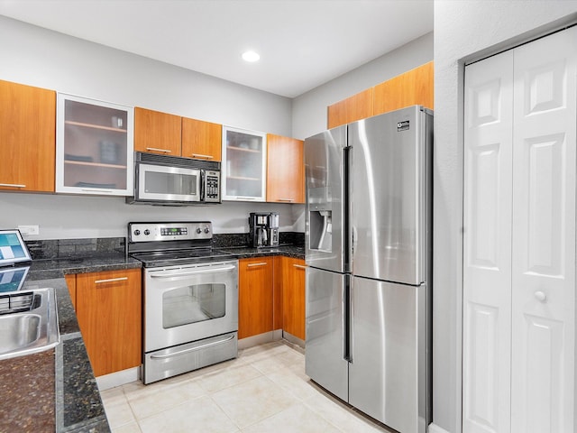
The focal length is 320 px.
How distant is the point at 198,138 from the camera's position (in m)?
2.94

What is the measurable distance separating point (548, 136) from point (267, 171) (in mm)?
2405

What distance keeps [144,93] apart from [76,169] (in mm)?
1029

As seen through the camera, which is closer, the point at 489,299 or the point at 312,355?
the point at 489,299

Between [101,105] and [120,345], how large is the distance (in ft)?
5.91

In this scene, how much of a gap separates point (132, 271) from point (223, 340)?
0.96 metres

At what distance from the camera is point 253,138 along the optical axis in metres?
3.32

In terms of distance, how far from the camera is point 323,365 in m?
2.33

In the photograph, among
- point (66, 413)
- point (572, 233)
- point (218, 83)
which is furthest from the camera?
point (218, 83)

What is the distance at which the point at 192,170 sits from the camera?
2885 mm

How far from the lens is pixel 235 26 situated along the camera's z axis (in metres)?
2.49

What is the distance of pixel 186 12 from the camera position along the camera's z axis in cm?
231

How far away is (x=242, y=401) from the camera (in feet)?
7.27

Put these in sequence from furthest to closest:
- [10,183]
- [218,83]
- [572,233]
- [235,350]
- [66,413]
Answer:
[218,83]
[235,350]
[10,183]
[572,233]
[66,413]

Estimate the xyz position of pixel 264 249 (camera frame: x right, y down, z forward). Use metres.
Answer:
(-0.25, 0.34, 3.34)

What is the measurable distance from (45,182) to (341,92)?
9.03 ft

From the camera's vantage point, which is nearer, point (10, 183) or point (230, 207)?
point (10, 183)

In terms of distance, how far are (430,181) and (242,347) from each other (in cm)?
225

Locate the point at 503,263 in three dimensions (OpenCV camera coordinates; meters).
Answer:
(1.05, 0.23, 1.59)

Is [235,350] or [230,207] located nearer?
[235,350]

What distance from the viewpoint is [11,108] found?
7.11 feet

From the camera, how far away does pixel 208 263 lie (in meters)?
2.70

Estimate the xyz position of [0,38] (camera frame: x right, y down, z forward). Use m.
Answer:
(-2.13, -1.32, 2.40)
